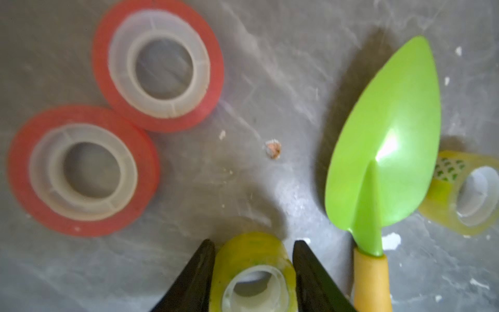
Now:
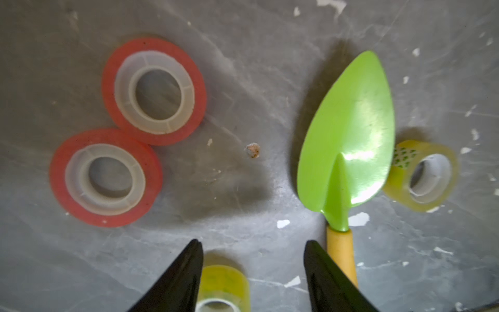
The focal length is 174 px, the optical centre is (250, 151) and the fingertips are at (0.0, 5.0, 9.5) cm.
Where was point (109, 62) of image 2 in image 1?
[104, 18]
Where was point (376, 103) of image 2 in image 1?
[422, 102]
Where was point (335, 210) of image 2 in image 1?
[366, 229]
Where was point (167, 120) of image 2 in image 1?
[173, 101]
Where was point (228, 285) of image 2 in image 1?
out of view
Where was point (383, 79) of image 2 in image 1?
[434, 73]
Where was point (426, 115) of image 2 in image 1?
[466, 123]
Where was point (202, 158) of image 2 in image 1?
[211, 154]
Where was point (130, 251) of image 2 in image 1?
[108, 270]
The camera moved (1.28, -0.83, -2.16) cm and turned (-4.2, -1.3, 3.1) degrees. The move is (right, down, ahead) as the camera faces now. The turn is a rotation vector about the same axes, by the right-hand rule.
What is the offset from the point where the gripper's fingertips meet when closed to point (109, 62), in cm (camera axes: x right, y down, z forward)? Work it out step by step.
In image 1: (104, 18)
Lens distortion: small
Corrected for the turn = (104, 18) rotated by (4.2, 1.3, -3.1) degrees = (95, 8)
Parallax in y = 8 − 62 = -54 px
Pixels from centre = 8 − 151 = -143 px
Depth = (focal length × move down − pixels from centre × move ahead) / parallax = (174 × (-0.83) − (-143) × (-2.16)) / (-54) = (-144.42 − 308.88) / (-54) = -453.3 / (-54) = 8.4 cm
Right of the camera ≈ -6.8 cm
Down from the camera ≈ -4.0 cm
Offset = (right, down, depth) − fingertips = (-6.8, -4.0, 8.4) − (0.0, 5.0, 9.5) = (-6.8, -9.0, -1.1) cm
Between the fingers? no
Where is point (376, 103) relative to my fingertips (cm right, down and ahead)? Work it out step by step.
In image 1: (422, 102)
Lens distortion: small
Corrected for the turn = (422, 102) rotated by (4.2, 1.3, -3.1) degrees = (431, 77)
Parallax in x = 431 − 376 = 55 px
Pixels from centre = 431 − 250 = 181 px
Depth = (focal length × move right − pixels from centre × move ahead) / parallax = (174 × 1.28 − 181 × (-2.16)) / 55 = (222.72 − (-390.96)) / 55 = 613.68 / 55 = 11.2 cm
Right of the camera ≈ 8.1 cm
Down from the camera ≈ -2.9 cm
Offset = (right, down, depth) − fingertips = (8.1, -2.9, 11.2) − (0.0, 5.0, 9.5) = (8.1, -7.9, 1.7) cm
Between the fingers? no
